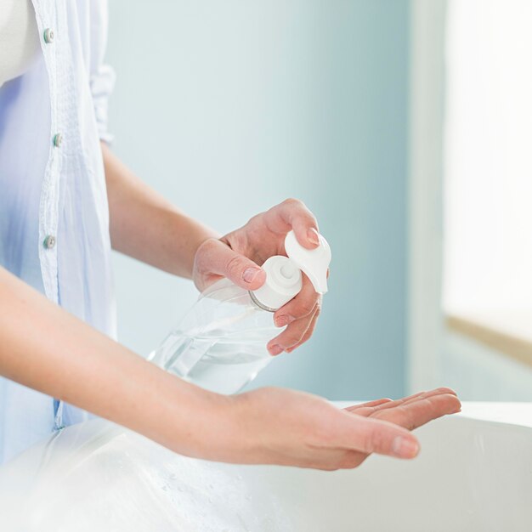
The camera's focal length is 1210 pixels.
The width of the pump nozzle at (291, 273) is 3.7 centimetres.
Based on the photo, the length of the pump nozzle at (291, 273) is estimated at 6.1 centimetres.
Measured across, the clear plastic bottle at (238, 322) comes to 7.3 centimetres.
